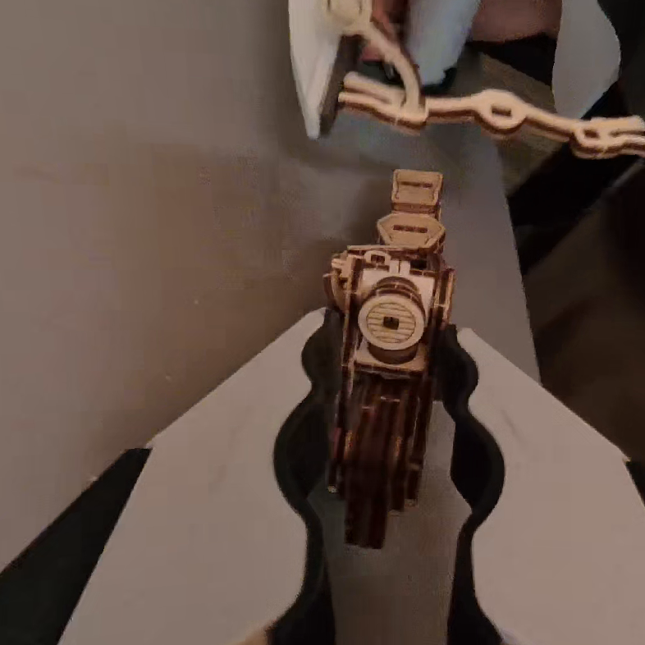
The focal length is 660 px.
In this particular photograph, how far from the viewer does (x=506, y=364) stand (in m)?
0.112

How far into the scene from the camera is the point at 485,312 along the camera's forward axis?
253mm

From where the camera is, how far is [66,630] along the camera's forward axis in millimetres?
71

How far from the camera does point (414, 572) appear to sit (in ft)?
0.593

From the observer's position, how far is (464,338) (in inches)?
4.80

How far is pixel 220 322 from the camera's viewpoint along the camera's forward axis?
194 millimetres
